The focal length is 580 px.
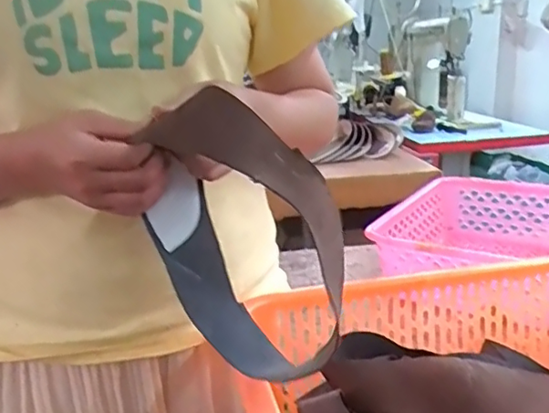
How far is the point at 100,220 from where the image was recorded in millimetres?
521

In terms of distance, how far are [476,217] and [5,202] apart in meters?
0.925

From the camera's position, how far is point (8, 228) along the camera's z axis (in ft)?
1.814

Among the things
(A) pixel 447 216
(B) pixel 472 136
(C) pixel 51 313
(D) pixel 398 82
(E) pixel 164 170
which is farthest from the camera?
(D) pixel 398 82

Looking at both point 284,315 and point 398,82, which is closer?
point 284,315

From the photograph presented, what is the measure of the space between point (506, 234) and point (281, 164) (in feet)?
3.003

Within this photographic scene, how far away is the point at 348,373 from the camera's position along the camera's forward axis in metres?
0.553

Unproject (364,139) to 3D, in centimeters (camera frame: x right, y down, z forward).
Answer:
(30.7, -22.9, 199.3)

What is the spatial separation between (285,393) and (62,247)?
11.41 inches

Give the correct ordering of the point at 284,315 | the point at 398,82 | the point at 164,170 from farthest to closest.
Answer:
the point at 398,82
the point at 284,315
the point at 164,170

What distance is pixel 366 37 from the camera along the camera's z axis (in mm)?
2739

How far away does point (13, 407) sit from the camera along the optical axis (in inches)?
22.15

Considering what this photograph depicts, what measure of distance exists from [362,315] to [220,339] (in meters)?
0.228

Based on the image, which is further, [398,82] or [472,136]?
[398,82]

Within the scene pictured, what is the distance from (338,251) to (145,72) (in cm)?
26.6

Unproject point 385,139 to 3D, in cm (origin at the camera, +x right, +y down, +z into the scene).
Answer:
(37.9, -22.9, 199.5)

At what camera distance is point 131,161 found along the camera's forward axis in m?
0.453

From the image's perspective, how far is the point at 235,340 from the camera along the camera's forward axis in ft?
1.592

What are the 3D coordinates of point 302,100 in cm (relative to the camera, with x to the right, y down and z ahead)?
(3.1, -11.9, 65.5)

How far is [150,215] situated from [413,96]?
2318 millimetres

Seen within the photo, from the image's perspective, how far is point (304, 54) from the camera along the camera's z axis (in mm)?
690

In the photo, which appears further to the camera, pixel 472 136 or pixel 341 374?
pixel 472 136

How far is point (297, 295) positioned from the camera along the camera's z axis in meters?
0.635
